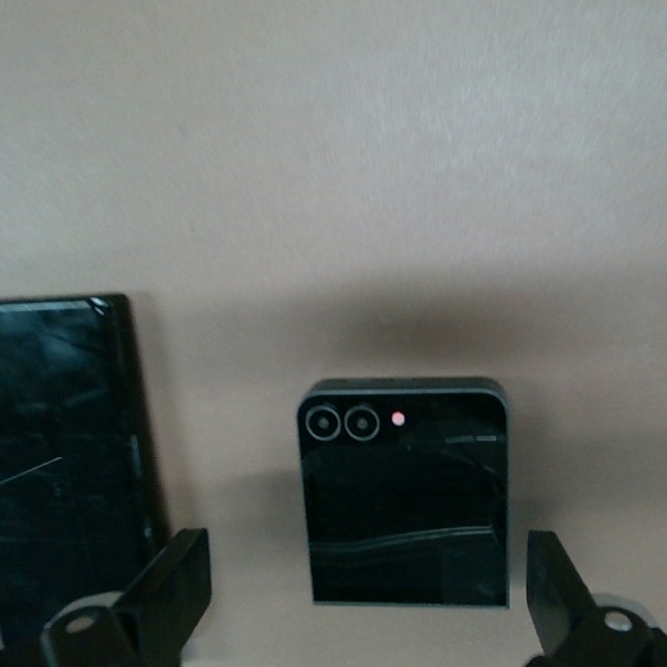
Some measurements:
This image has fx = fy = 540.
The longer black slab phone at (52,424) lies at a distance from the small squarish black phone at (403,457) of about 128 millimetres.
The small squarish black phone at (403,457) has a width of 69 millimetres.
